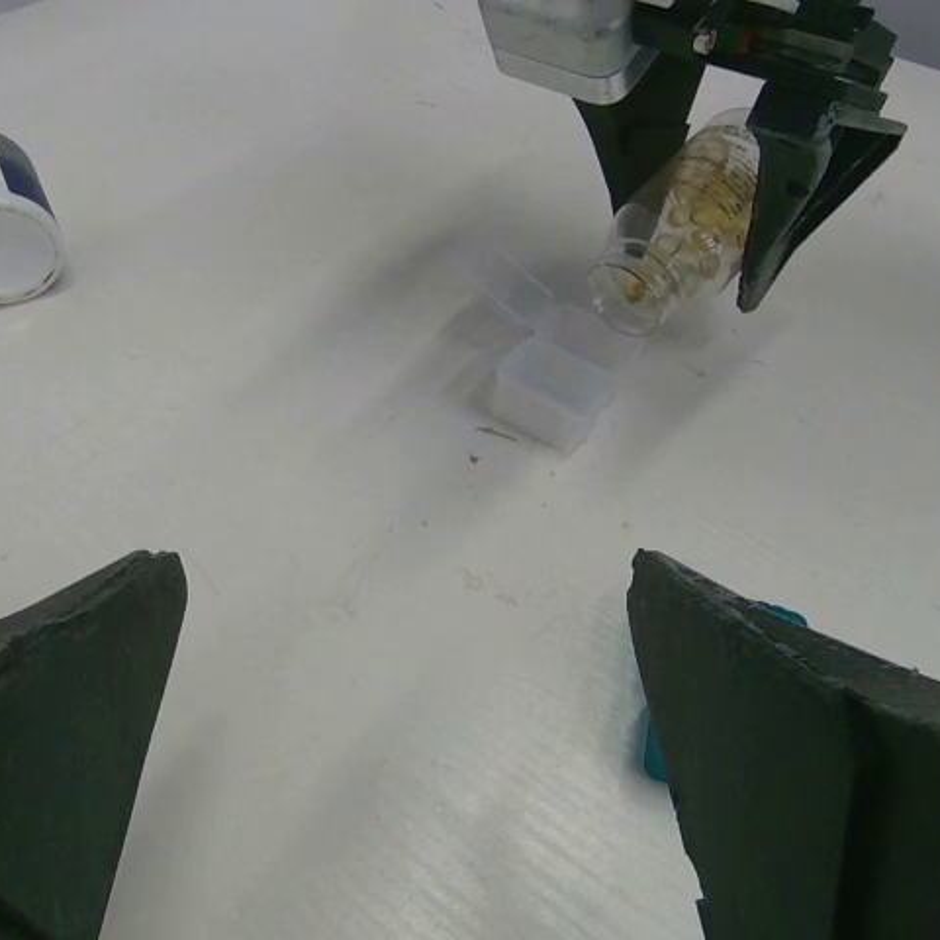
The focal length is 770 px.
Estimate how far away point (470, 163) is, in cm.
42.2
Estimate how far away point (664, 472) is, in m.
0.291
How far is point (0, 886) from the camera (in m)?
0.085
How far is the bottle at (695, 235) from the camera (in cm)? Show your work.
True size ≈ 5.0 cm
Edges: (645, 185), (735, 275)
Apparent size = √((735 − 645)² + (275 − 185)²) = 127 px
Depth = focal length × true size / apparent size = 770 × 5.0 / 127 = 30.3 cm
